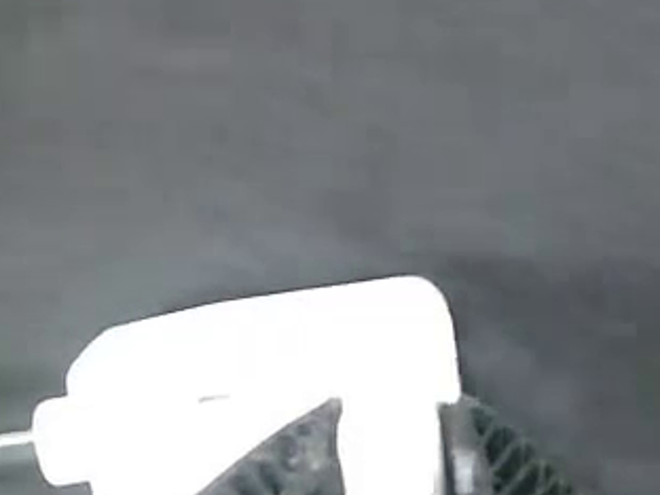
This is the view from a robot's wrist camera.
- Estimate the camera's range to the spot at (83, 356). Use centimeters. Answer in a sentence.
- The camera is 14.4 cm from the spot at (83, 356).
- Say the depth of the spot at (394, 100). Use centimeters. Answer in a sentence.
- Its depth is about 12.6 cm.
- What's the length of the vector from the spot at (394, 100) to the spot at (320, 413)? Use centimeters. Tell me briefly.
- Around 4.2 cm.
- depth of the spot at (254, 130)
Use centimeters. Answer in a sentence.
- The depth is 13.0 cm.
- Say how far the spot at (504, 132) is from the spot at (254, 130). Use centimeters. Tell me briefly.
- Straight line: 3.3 cm.
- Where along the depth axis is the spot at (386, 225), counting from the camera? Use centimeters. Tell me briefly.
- Around 13.1 cm.
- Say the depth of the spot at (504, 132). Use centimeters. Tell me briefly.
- 12.5 cm or so.
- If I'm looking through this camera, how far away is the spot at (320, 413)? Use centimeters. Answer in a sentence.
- The spot at (320, 413) sits about 12.7 cm away.
